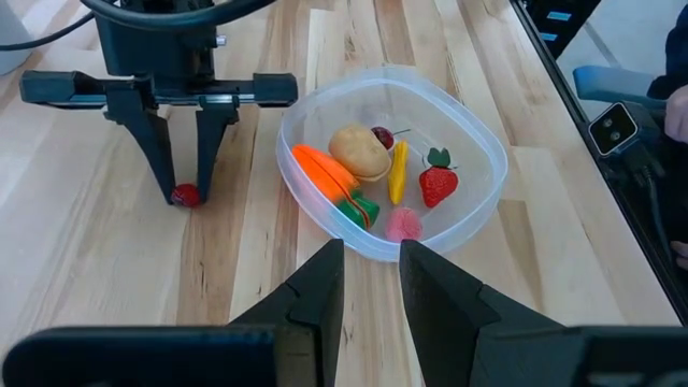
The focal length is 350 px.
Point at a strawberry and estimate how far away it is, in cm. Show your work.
Location: (438, 181)
Edge pixels: (420, 182), (452, 170)
Apparent size = sqrt((452 - 420)^2 + (182 - 170)^2) = 34 px
Actual size: about 3.0 cm
Distance from the camera = focal length * actual size / apparent size = 350 * 3.0 / 34 = 30.9 cm
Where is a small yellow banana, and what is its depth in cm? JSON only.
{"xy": [398, 175], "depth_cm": 30.9}
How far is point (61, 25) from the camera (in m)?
0.38
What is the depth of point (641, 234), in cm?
33.2
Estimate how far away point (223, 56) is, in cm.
39.2
